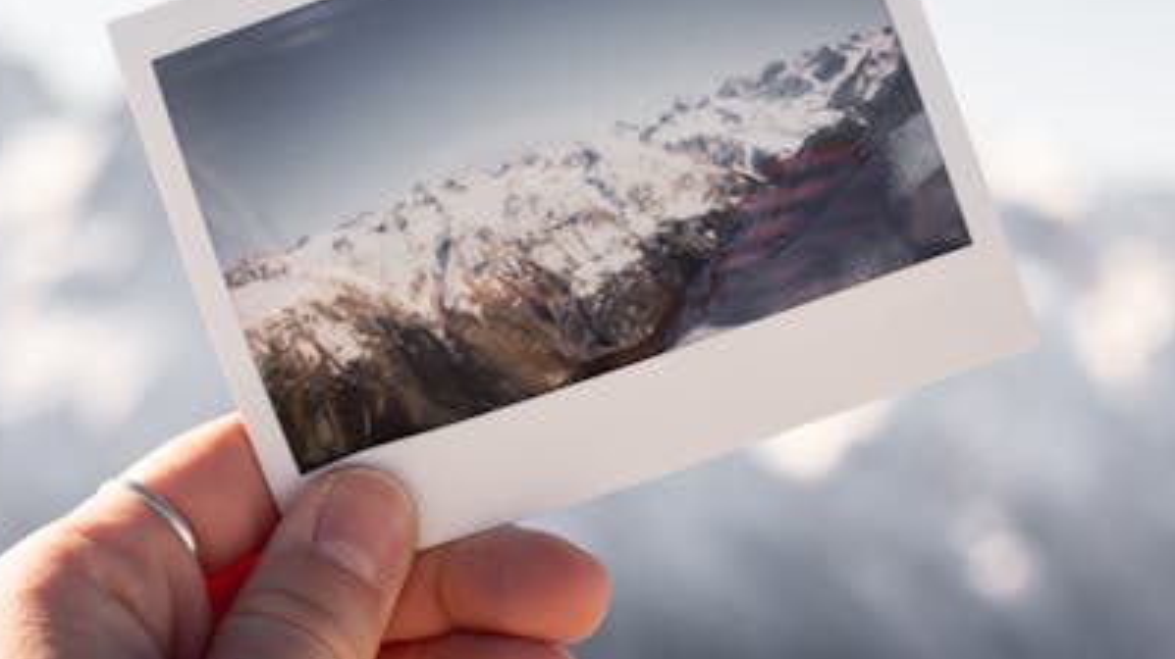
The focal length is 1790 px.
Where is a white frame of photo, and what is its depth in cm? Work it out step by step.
Pixel: (675, 380)
Edges: (136, 116), (1029, 310)
Span in pixels = √((1029 - 136)² + (310 - 116)²) = 914 px
Real span ≈ 12.8 cm
Depth = focal length × real span / span in pixels = 1790 × 12.8 / 914 = 25.1 cm
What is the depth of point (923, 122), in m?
0.25
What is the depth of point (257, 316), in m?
0.26
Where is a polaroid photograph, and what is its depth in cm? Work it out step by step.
Pixel: (581, 172)
Edges: (184, 242), (952, 101)
Span in pixels = √((952 - 184)² + (242 - 101)²) = 781 px
Real span ≈ 11.2 cm
Depth = focal length × real span / span in pixels = 1790 × 11.2 / 781 = 25.7 cm
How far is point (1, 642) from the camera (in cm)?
20.8
